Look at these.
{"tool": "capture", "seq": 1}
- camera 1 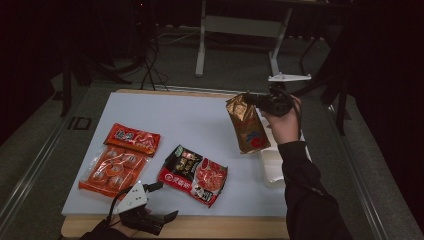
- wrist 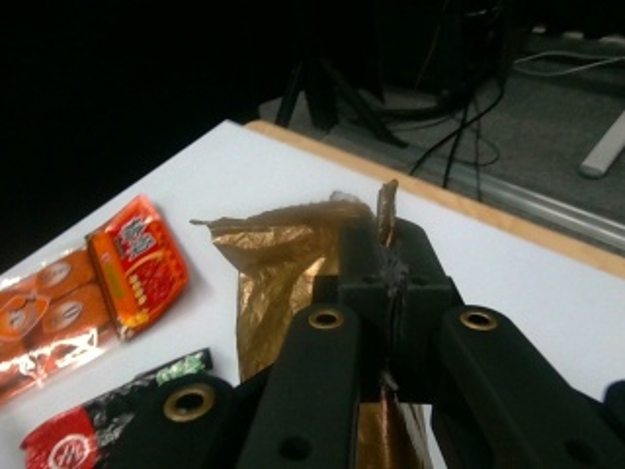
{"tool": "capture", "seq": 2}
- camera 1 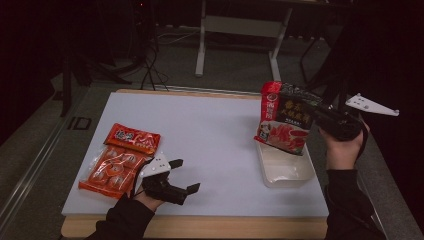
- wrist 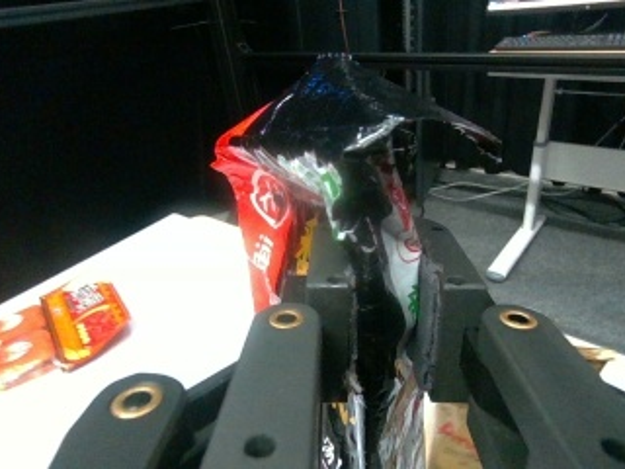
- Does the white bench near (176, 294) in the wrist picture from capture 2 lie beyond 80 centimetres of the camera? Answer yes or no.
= no
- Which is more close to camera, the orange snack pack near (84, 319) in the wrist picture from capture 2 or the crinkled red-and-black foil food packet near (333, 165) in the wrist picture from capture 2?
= crinkled red-and-black foil food packet
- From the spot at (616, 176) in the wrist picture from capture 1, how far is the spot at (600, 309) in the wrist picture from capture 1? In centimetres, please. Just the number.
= 116.9
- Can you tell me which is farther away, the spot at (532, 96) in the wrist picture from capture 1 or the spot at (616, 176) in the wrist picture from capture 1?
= spot at (532, 96) in the wrist picture from capture 1
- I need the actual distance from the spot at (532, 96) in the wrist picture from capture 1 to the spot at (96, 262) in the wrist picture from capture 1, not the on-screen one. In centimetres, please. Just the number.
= 166.5
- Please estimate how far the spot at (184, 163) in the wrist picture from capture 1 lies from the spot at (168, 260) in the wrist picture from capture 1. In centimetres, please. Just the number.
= 20.1
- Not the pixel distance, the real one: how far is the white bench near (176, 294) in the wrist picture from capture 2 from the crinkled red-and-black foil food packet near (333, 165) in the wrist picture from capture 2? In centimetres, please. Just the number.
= 55.9
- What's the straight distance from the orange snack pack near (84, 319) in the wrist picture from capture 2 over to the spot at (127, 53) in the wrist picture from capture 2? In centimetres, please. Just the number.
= 99.5
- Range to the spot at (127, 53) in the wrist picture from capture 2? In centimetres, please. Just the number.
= 127.7
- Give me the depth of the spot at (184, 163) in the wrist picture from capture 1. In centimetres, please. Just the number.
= 61.3
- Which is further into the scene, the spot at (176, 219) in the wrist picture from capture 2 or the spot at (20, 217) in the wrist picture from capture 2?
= spot at (20, 217) in the wrist picture from capture 2
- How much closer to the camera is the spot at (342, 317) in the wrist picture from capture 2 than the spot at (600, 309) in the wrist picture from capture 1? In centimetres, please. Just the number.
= 25.6
